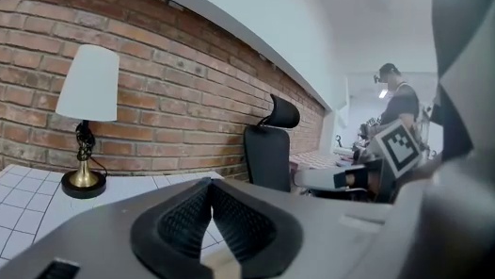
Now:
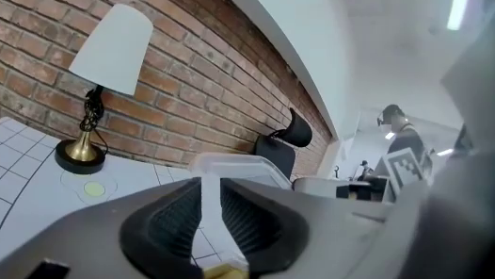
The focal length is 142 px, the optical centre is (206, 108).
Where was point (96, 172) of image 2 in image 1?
[101, 193]
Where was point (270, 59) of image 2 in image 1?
[242, 53]
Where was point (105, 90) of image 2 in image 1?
[91, 121]
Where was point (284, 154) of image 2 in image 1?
[277, 138]
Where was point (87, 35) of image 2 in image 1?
[64, 75]
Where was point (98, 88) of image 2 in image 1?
[84, 121]
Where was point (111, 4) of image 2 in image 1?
[79, 42]
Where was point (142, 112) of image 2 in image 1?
[130, 132]
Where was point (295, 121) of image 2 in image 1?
[277, 107]
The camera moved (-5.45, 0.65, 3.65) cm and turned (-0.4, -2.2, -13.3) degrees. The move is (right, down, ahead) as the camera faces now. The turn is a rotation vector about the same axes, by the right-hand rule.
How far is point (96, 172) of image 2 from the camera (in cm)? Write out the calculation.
In image 1: (101, 193)
Lens distortion: too large to triangulate
Depth by eye: about 28.5 cm
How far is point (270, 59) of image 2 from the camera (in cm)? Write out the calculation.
In image 1: (242, 53)
Lens distortion: too large to triangulate
Depth by eye: about 71.6 cm
